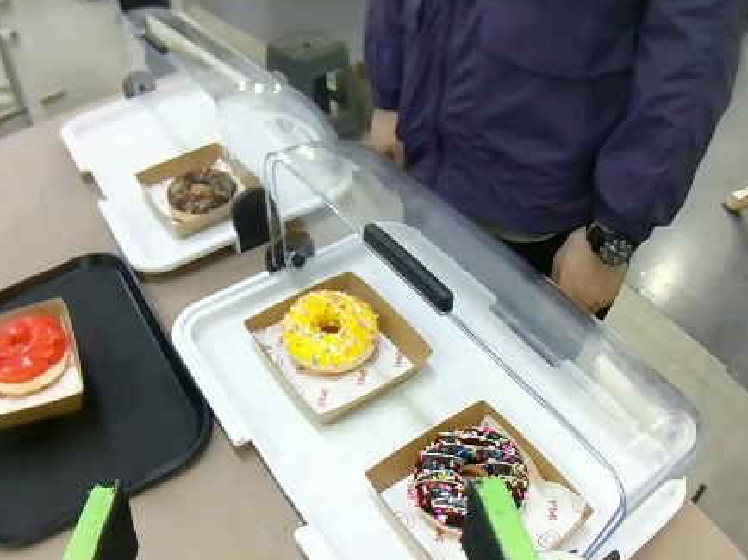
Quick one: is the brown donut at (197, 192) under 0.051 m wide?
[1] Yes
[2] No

2

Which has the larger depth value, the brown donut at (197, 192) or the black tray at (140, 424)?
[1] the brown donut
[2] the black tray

1

